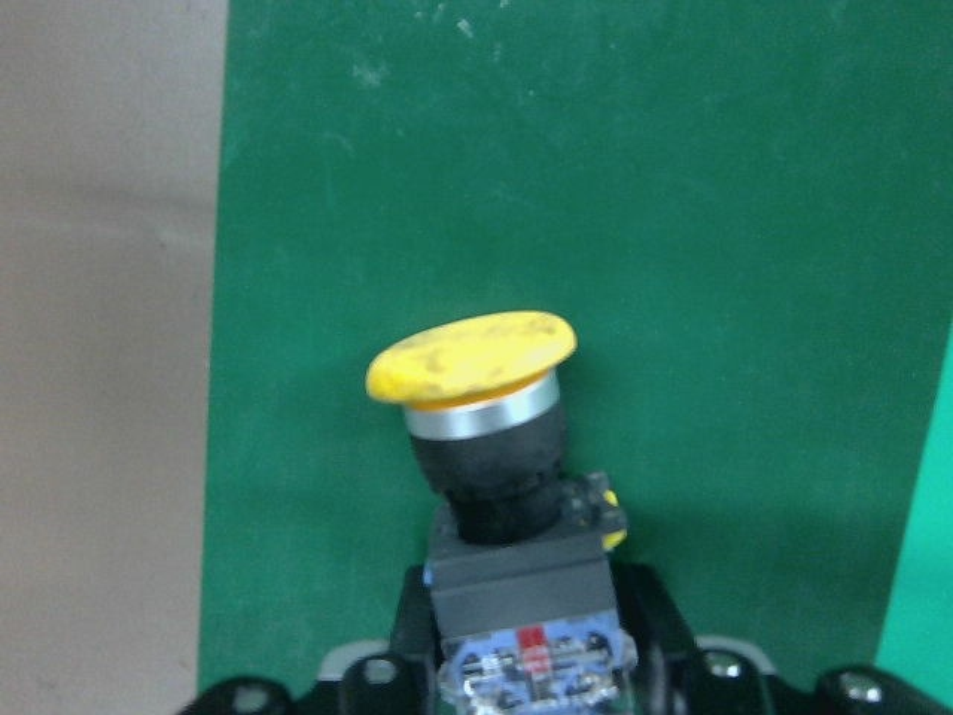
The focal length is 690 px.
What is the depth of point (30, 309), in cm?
21.3
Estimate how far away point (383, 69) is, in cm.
13.0
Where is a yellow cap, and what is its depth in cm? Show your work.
Pixel: (468, 361)
Opposite edges: (367, 382), (575, 337)
Span in pixels = √((575 - 367)² + (382 - 337)²) = 213 px
True span ≈ 3.9 cm
Depth = focal length · true span / span in pixels = 690 · 3.9 / 213 = 12.6 cm
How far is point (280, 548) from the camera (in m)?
0.146
